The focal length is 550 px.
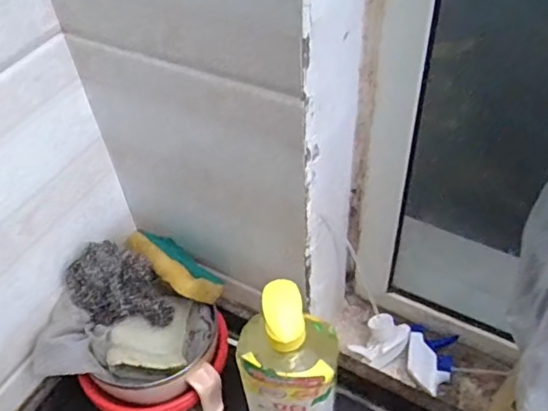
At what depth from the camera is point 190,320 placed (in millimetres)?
660

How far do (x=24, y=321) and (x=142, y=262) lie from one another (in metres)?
0.143

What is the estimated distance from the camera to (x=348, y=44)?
453 mm

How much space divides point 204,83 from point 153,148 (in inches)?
5.39

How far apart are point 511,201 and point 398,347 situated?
0.244 m

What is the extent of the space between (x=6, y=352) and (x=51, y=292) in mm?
77

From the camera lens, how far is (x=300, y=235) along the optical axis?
53.4 cm

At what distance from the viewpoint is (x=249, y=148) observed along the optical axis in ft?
1.593

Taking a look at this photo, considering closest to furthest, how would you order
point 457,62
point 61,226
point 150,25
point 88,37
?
point 150,25
point 88,37
point 61,226
point 457,62

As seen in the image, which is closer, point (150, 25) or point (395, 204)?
point (150, 25)

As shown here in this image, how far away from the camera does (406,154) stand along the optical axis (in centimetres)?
54.4

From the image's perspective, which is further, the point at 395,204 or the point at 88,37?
the point at 395,204

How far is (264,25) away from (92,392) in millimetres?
444

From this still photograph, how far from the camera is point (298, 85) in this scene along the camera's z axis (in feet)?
1.326

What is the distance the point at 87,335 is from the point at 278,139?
1.037ft

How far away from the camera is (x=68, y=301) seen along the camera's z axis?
2.034 feet

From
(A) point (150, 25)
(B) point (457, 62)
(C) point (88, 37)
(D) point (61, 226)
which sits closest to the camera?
(A) point (150, 25)

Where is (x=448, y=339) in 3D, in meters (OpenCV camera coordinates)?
(0.225, 0.172, 0.708)

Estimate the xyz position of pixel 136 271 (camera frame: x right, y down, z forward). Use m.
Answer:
(-0.153, 0.073, 0.606)

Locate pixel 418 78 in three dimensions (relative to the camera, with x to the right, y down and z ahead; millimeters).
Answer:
(125, -109, 476)

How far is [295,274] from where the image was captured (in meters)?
0.587

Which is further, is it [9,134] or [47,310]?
[47,310]

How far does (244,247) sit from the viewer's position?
0.611 m
